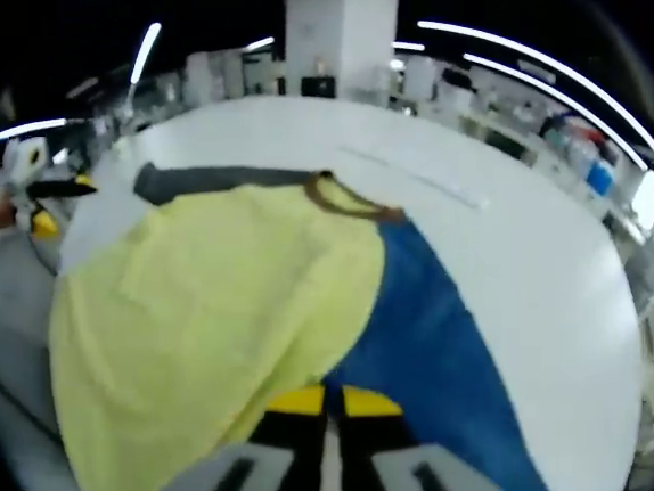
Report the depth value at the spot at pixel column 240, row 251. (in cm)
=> The camera is separated from the spot at pixel column 240, row 251 by 21.6 cm.
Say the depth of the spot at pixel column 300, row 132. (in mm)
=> Looking through the camera, the spot at pixel column 300, row 132 is about 547 mm away.
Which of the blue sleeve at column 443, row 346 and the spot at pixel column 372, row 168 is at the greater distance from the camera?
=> Comparing how far the blue sleeve at column 443, row 346 and the spot at pixel column 372, row 168 are from the camera, the farther is the spot at pixel column 372, row 168.
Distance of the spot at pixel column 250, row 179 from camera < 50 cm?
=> Yes.
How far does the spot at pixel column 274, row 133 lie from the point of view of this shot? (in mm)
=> The camera is separated from the spot at pixel column 274, row 133 by 546 mm.
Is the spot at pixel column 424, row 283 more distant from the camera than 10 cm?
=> Yes.
